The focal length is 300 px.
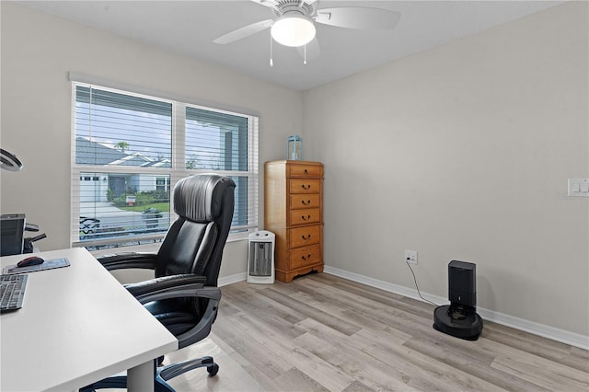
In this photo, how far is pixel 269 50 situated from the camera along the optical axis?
2879 millimetres

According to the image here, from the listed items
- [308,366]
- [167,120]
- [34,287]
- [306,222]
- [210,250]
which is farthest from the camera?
[306,222]

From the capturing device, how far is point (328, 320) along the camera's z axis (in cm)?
248

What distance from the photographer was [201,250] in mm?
1464

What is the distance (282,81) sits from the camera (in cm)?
372

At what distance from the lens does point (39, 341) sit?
71 centimetres

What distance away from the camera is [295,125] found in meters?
4.08

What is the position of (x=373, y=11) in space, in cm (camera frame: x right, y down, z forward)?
(44, -102, 165)

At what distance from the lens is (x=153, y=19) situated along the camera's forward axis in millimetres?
2373

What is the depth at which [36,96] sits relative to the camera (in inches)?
89.3

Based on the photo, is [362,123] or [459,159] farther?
[362,123]

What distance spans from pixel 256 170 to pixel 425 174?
75.1 inches

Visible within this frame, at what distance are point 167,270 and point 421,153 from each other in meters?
2.49

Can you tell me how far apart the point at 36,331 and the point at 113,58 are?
2575mm

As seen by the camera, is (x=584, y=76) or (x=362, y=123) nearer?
(x=584, y=76)

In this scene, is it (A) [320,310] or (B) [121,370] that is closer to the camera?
(B) [121,370]

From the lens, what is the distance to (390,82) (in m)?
3.17

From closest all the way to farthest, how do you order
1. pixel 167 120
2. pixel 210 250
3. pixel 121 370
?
1. pixel 121 370
2. pixel 210 250
3. pixel 167 120

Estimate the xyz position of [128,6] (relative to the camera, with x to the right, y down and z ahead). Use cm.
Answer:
(-123, -140, 221)

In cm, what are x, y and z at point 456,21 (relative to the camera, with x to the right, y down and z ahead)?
(128, -139, 237)

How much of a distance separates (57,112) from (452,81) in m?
3.35

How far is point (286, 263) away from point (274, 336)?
1227 mm

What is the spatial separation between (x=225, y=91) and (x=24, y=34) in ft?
5.52
